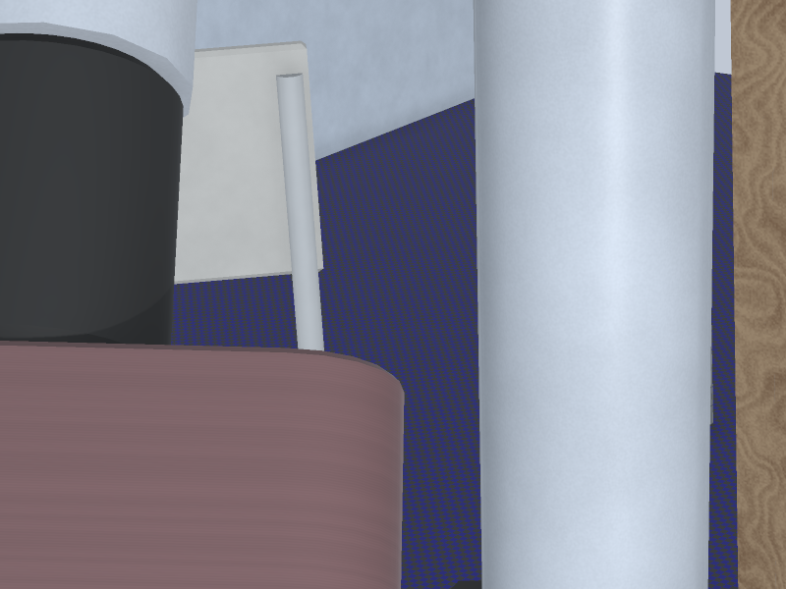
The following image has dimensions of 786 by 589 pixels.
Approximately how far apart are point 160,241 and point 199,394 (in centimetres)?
4.2

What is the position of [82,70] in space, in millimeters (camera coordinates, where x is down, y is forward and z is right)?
(-43, 453, -59)

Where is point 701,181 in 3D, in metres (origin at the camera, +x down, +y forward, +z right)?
(-0.028, 0.596, 0.077)

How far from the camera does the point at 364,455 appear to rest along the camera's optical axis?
43.2 cm

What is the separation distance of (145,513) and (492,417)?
20.7 centimetres

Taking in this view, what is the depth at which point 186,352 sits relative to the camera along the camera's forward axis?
431mm

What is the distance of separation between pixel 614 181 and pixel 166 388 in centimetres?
18.4

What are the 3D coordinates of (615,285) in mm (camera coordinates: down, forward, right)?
(-2, 588, 55)

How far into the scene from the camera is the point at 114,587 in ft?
1.37

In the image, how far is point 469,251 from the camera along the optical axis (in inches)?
172.90

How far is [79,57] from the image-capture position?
454 millimetres

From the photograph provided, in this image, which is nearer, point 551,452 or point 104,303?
point 104,303

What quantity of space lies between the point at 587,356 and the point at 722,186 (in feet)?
13.52

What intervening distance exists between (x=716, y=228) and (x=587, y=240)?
3886 mm

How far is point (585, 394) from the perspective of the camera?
596mm

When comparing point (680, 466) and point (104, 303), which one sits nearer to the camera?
point (104, 303)

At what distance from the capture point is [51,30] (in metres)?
0.46

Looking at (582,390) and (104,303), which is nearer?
(104,303)

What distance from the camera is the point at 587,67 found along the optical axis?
573mm

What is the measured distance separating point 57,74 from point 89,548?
3.66 inches

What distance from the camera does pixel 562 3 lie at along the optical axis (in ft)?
1.87
